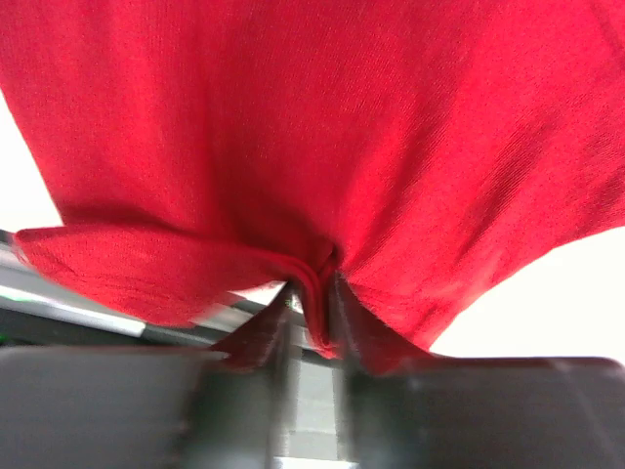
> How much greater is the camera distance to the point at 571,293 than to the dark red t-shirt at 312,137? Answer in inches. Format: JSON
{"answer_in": 3.2}
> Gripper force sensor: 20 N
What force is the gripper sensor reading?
20 N
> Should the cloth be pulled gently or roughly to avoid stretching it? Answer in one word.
Gently
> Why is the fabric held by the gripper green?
The fabric held by the gripper is red, not green.
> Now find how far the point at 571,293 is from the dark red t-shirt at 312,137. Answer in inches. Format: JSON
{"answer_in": 6.3}
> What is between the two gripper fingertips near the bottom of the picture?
Pinched red fabric
